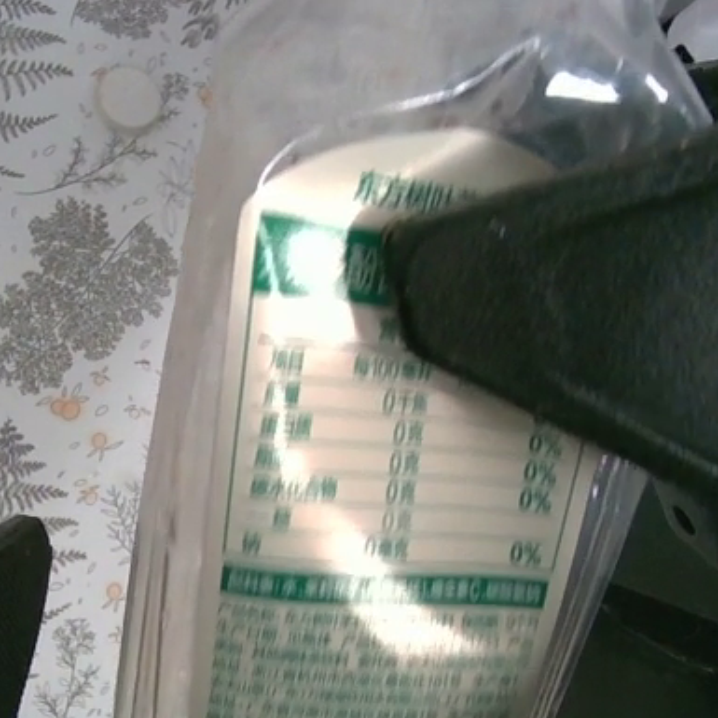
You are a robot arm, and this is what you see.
How wide does the hand have to open to take the white cap at (x=127, y=94)?
A. 25 millimeters B. 40 millimeters
Answer: B
Between the white cap at (x=127, y=94) and the bottle at (x=375, y=552), which is nearer the lens?
A. the white cap B. the bottle
Answer: B
